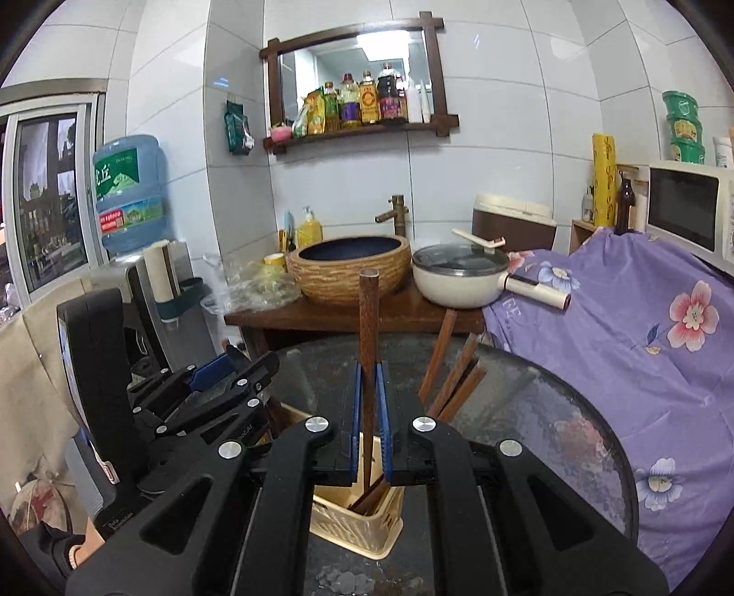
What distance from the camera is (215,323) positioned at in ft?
3.131

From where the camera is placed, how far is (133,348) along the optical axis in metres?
0.772

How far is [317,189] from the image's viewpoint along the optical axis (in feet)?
3.593

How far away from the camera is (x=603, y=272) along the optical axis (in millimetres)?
641

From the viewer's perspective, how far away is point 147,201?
666 mm

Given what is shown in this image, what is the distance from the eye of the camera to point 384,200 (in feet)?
3.500

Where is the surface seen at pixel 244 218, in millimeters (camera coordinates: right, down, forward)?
(-453, -287, 950)

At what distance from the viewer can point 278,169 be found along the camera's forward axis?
42.84 inches

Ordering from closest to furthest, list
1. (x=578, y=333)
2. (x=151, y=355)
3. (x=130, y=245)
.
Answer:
(x=578, y=333) < (x=130, y=245) < (x=151, y=355)

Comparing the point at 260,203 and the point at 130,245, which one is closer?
the point at 130,245

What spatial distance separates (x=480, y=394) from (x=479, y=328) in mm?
273

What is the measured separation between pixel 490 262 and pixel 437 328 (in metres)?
0.225

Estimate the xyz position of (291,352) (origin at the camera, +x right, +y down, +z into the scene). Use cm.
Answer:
(-17.4, 13.2, 63.3)

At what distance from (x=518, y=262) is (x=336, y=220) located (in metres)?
0.722

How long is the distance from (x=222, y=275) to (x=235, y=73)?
0.789 m

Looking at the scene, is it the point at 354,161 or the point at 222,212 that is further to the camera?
the point at 354,161

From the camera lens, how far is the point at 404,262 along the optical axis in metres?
0.825

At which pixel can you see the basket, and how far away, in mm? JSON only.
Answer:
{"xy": [358, 523], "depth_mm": 155}
